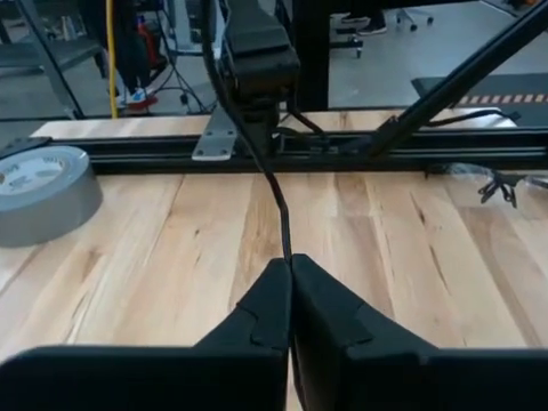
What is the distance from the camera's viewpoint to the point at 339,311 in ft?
0.23

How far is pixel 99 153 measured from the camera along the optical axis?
0.52 m

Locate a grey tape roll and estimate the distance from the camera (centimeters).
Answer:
(30,196), 36.9 centimeters

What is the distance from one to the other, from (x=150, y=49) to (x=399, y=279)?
2874 mm

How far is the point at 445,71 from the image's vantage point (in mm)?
2868

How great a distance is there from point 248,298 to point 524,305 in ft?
1.00

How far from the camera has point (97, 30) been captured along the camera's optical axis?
2.24m

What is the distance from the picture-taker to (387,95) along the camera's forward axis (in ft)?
8.37

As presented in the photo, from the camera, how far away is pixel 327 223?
1.270ft

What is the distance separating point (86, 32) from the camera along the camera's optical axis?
2600 mm

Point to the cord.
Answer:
(287, 248)

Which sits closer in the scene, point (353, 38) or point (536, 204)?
point (536, 204)

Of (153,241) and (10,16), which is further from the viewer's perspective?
(10,16)

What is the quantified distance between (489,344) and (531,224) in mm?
162

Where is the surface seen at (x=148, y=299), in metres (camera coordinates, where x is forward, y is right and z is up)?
(0.316, -0.109, -0.082)

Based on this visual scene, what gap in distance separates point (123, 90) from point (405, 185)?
101.49 inches

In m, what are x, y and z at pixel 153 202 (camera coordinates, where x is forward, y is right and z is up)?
(0.430, -0.142, 0.003)

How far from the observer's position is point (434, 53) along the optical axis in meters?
3.26

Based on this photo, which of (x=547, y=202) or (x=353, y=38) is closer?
(x=547, y=202)
